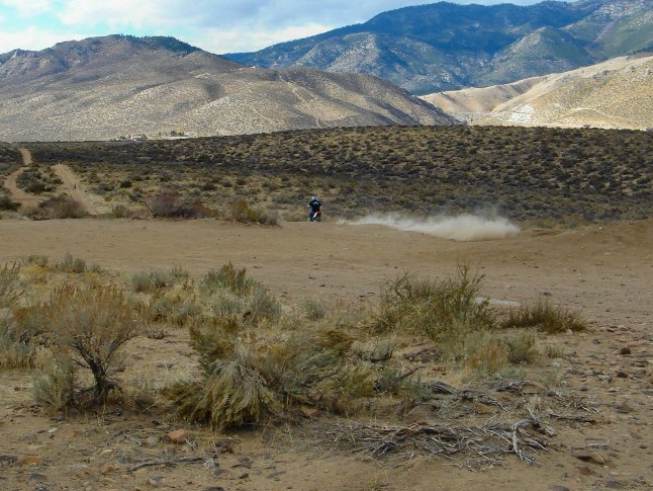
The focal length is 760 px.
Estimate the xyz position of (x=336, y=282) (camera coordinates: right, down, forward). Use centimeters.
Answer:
(18, 74, 1547)

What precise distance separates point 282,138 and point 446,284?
62060 millimetres

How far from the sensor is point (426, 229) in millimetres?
27291

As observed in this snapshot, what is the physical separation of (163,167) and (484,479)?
47.6 m

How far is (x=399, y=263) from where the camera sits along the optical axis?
62.4 feet

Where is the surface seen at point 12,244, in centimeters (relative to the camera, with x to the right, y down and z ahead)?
(-840, -2, 1999)

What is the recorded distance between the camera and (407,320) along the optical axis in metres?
10.4

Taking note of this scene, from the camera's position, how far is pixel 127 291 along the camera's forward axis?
539 inches

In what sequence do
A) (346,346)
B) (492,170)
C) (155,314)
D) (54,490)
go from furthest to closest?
(492,170)
(155,314)
(346,346)
(54,490)

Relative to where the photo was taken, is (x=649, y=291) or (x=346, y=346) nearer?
(x=346, y=346)

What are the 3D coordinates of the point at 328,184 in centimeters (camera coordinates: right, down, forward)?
(7, -356, 4444)

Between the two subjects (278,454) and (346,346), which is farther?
(346,346)

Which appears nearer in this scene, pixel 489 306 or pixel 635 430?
pixel 635 430

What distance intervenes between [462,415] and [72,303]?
3.80 metres

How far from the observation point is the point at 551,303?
13.3m

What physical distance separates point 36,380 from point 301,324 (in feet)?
14.8

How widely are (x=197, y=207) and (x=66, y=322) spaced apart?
21465 mm

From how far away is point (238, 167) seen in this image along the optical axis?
54867 mm

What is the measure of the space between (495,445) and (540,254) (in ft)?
45.3

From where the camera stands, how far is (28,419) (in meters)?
6.88

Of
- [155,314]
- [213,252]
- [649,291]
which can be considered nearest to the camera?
[155,314]

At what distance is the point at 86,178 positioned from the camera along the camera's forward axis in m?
45.2

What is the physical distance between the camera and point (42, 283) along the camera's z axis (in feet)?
44.9
